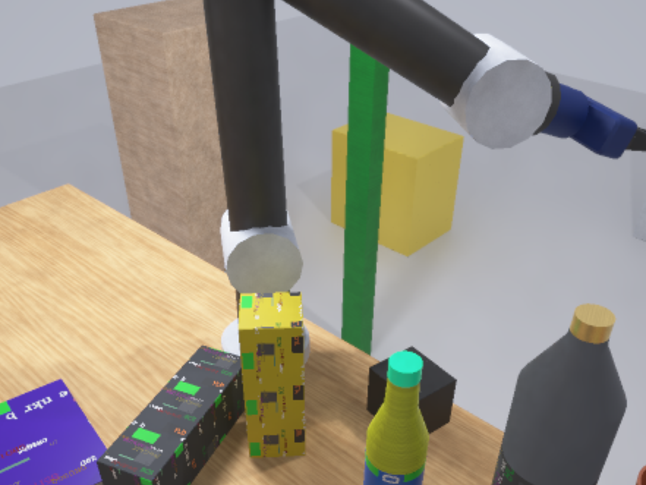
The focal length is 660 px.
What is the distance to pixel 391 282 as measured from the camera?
2.605 metres

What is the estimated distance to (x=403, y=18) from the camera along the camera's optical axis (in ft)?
2.222

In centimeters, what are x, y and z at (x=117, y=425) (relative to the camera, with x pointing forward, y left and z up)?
(81.2, 25.9, -23.2)

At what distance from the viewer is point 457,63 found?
0.698 metres

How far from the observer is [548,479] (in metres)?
0.539

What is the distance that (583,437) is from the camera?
508 mm

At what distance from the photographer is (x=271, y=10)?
2.275 feet

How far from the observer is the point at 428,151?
260.5 cm

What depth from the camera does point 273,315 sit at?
689 mm

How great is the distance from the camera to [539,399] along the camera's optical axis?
0.519 meters
